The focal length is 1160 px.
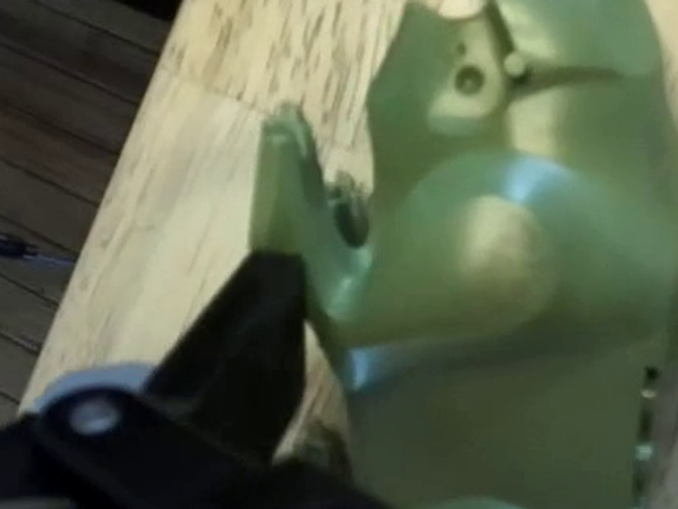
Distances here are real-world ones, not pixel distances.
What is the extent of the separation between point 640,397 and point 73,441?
0.249 feet

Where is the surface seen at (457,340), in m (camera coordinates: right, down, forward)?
(0.015, 0.011, 0.147)

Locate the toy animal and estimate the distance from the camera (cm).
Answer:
[522, 258], 14.2 cm

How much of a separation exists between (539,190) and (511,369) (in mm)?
24

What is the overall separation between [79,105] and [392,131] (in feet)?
3.38

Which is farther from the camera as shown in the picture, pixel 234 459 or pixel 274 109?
pixel 274 109

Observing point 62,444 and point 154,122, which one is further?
point 154,122

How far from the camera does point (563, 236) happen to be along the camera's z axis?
14.3 cm

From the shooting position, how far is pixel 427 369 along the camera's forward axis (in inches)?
5.94

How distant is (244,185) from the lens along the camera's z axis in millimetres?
199

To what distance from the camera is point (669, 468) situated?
178 mm

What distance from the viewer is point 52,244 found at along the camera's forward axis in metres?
1.16

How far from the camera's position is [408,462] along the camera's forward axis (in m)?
0.16

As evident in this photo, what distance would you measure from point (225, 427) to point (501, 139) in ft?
0.18

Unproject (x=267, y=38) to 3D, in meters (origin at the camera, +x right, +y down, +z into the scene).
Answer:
(-0.012, -0.037, 0.197)

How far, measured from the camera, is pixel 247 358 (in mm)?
130

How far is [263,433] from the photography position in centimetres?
11.2
